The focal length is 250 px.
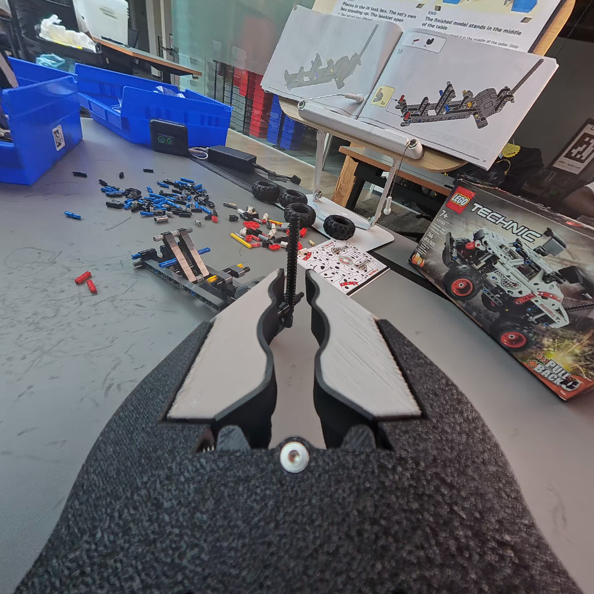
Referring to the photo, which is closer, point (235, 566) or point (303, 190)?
point (235, 566)

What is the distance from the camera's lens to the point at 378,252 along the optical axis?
0.443 metres

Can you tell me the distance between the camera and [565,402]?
26.4cm

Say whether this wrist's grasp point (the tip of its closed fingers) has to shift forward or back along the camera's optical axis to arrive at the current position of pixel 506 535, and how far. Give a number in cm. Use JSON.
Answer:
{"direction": "back", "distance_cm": 10.8}

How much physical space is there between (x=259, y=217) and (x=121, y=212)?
19.5cm

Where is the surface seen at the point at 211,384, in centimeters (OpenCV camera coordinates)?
(-2.4, 2.5, 7.1)

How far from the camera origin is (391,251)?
0.462 meters

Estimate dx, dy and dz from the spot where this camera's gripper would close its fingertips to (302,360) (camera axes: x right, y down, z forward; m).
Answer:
(0.005, 0.071, 0.069)

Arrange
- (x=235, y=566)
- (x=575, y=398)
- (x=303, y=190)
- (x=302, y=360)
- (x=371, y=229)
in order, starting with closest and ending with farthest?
(x=235, y=566) < (x=302, y=360) < (x=575, y=398) < (x=371, y=229) < (x=303, y=190)

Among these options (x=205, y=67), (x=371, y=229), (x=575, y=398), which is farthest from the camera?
(x=205, y=67)

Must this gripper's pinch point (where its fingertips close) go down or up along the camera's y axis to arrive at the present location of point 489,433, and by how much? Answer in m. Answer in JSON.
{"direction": "down", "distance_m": 0.047}

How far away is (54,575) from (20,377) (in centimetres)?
18.0

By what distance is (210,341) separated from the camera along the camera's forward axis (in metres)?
0.086

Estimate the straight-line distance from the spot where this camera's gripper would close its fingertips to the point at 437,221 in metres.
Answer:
0.329

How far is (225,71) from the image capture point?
4425 millimetres

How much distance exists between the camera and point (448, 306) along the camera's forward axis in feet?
1.170

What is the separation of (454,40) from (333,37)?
0.570ft

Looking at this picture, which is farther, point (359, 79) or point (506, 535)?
point (359, 79)

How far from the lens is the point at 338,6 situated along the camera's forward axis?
0.382 m

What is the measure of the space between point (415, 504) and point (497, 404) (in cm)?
26.6

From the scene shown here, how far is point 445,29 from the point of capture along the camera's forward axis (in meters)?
0.328

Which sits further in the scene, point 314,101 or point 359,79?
point 314,101

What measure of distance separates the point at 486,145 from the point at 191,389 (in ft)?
1.376

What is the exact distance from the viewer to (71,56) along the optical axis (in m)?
1.999

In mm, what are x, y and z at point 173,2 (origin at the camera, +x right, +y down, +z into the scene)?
(-2134, -5078, 4303)

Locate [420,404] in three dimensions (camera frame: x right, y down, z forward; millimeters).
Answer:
(33, 29, 66)

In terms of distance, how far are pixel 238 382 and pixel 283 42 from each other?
22.27 inches
